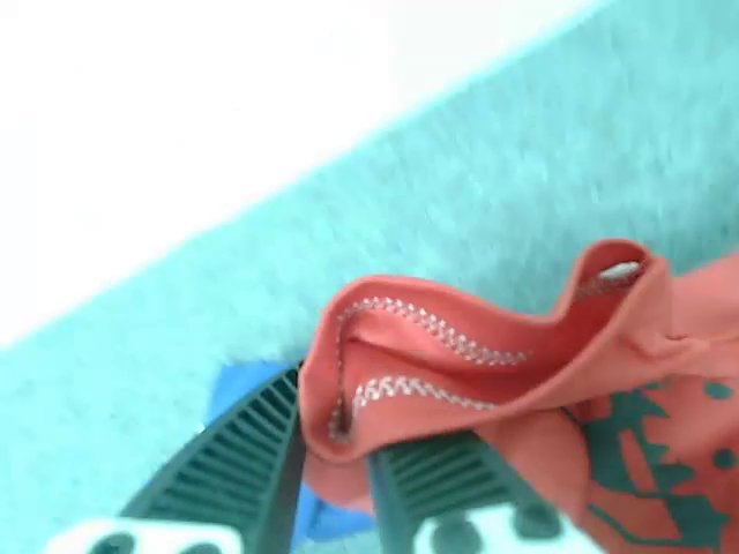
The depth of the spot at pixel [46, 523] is 38.3 centimetres.
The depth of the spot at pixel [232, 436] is 10.0 centimetres.
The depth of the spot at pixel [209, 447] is 9.7 centimetres.
